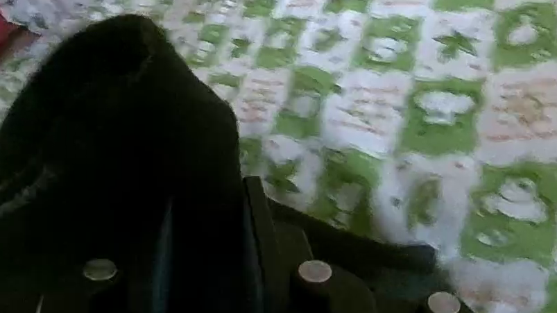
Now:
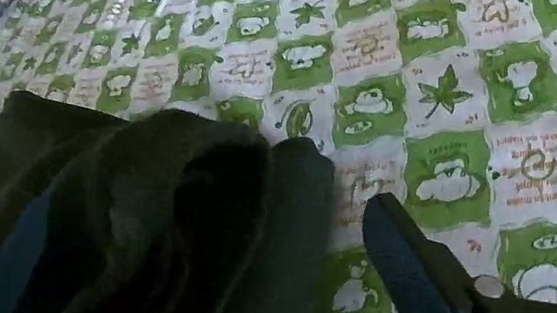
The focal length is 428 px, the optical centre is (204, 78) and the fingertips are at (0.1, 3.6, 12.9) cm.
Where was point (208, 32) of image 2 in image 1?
[330, 49]
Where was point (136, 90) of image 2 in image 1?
[237, 107]
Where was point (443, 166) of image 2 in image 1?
out of view
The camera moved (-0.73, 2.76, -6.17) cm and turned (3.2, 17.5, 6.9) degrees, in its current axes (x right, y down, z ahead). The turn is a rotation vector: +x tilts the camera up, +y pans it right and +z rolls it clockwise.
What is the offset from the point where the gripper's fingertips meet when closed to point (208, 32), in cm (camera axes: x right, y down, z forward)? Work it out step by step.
Match in image 1: (330, 49)
Lens distortion: small
Corrected for the turn = (330, 49) rotated by (-3.2, -17.5, -6.9) degrees = (193, 67)
Disparity in y = 67 - 32 = 35 px
Pixels from centre = 67 - 78 = -11 px
Depth = (focal length × move down - pixels from centre × move ahead) / disparity = (428 × 2.76 - (-11) × (-6.17)) / 35 = (1181.28 - 67.87) / 35 = 1113.41 / 35 = 31.8 cm
Right of the camera = (x - centre x) × depth / focal length = (208 - 204) × 31.8 / 428 = 0.3 cm
Down from the camera = (y - centre y) × depth / focal length = (32 - 78) × 31.8 / 428 = -3.4 cm
From the fingertips = (right, down, depth) - fingertips = (0.3, -3.4, 31.8) - (0.1, 3.6, 12.9) = (0.2, -7.0, 18.9) cm
Between the fingers? no
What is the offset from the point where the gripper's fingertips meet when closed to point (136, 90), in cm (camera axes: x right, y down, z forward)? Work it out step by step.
Match in image 1: (237, 107)
Lens distortion: small
Corrected for the turn = (237, 107) rotated by (-3.2, -17.5, -6.9) degrees = (109, 136)
Disparity in y = 136 - 90 = 46 px
Pixels from centre = 136 - 78 = 58 px
Depth = (focal length × move down - pixels from centre × move ahead) / disparity = (428 × 2.76 - 58 × (-6.17)) / 46 = (1181.28 - (-357.86)) / 46 = 1539.14 / 46 = 33.5 cm
Right of the camera = (x - centre x) × depth / focal length = (136 - 204) × 33.5 / 428 = -5.3 cm
Down from the camera = (y - centre y) × depth / focal length = (90 - 78) × 33.5 / 428 = 0.9 cm
From the fingertips = (right, down, depth) - fingertips = (-5.3, 0.9, 33.5) - (0.1, 3.6, 12.9) = (-5.4, -2.7, 20.6) cm
Between the fingers? no
